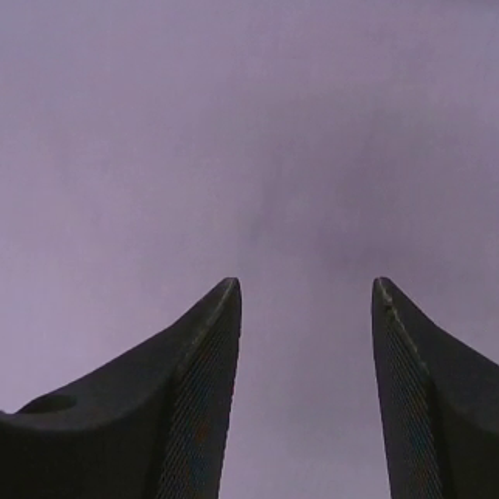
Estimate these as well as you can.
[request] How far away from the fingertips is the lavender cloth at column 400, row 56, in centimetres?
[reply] 11.8
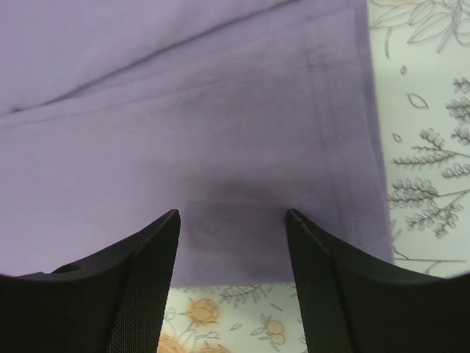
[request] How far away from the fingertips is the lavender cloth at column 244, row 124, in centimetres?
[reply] 4.8
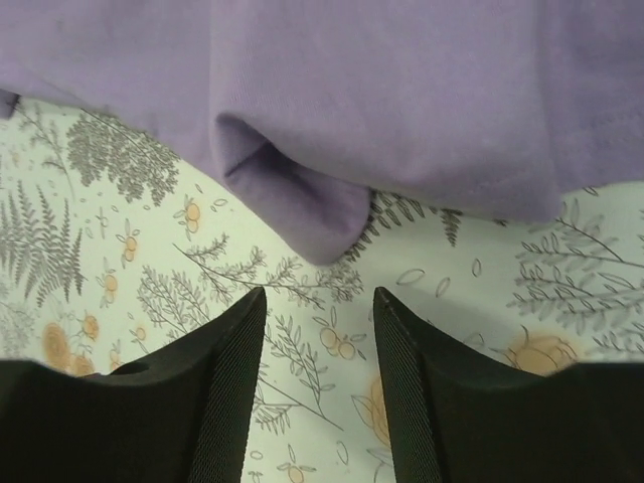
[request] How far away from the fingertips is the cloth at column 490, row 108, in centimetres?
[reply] 8.5
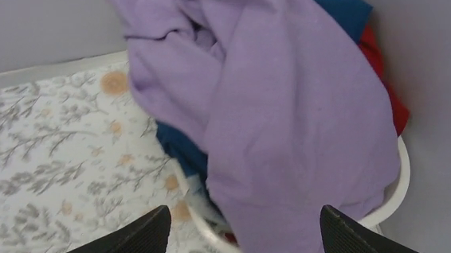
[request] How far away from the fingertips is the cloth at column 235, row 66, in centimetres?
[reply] 13.5
